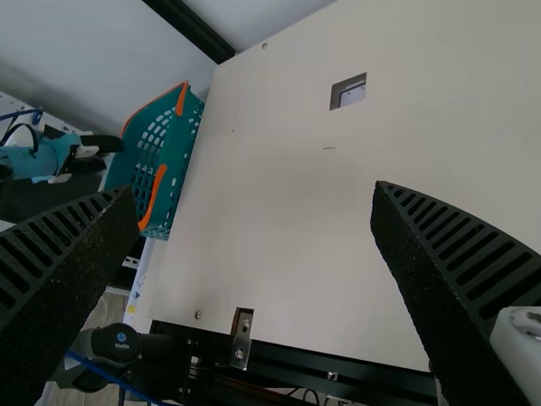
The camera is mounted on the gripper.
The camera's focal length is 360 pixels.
Report the depth value at point column 513, row 174. A rough figure will do.
0.36 meters.
Tell me the distance from the viewpoint to point column 125, row 302. A rough figure will do.
2.08 meters.
Point column 290, row 132 is further than point column 429, row 375 by how much? A rough figure will do.
0.26 meters.
